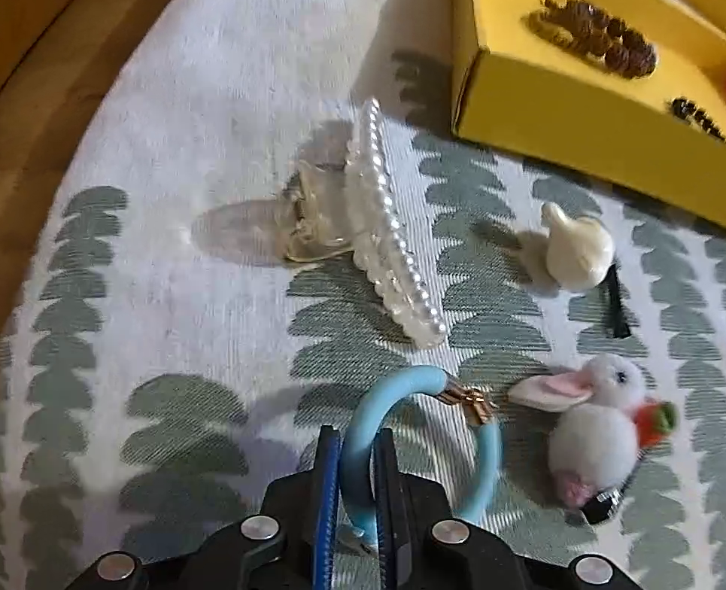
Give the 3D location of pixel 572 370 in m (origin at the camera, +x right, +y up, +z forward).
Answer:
(0.092, -0.032, 0.186)

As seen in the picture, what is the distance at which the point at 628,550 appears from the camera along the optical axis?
0.485 ft

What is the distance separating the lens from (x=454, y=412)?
16.5 centimetres

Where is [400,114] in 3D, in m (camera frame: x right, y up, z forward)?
(0.020, 0.094, 0.228)

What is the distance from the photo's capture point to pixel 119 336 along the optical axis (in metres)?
0.16

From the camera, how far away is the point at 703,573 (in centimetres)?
14.9

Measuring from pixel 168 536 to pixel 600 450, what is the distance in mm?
148

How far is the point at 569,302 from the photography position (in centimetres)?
20.3

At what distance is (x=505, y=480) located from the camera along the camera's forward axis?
15.4 cm

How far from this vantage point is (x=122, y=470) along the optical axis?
0.14 m

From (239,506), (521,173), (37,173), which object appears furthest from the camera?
(37,173)

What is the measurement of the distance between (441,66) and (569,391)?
0.647 ft

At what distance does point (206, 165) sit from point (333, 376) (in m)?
0.12

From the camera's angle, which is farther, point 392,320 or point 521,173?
point 521,173

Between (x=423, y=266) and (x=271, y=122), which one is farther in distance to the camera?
(x=271, y=122)

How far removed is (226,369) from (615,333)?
17.5 cm

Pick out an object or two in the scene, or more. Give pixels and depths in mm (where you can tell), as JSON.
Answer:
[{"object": "light blue bracelet", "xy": [487, 457]}, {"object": "cream bird clip", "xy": [575, 253], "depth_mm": 184}, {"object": "plush rabbit clip", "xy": [590, 427], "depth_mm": 145}, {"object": "yellow box", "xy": [602, 134], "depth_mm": 203}]

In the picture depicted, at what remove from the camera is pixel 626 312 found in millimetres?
209
